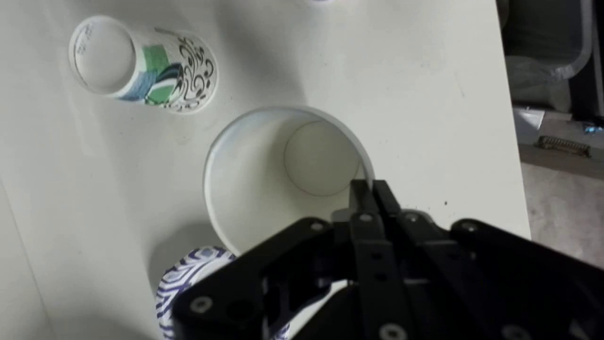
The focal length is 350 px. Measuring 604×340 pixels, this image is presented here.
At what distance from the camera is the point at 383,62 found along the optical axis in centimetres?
33.6

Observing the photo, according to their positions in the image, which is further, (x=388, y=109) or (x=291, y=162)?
(x=388, y=109)

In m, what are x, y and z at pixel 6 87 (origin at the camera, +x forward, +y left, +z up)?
(0.412, 0.355, 0.100)

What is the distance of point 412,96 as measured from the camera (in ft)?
1.104

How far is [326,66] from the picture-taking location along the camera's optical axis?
0.346m

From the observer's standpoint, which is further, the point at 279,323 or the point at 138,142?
the point at 138,142

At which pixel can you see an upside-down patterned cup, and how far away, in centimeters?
[177, 70], 30.3 centimeters

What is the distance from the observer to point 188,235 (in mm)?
404

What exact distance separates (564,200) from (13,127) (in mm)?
1404

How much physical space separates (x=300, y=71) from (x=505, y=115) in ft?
0.658

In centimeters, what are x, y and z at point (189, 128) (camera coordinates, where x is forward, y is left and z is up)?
(38.1, 12.6, 4.8)

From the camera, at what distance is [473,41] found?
0.320m

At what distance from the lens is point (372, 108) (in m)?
0.345

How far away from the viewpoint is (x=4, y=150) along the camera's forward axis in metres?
0.428

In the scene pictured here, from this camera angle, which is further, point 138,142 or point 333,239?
point 138,142

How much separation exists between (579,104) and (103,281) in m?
1.270

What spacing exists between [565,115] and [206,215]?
3.673 feet

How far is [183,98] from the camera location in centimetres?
33.2
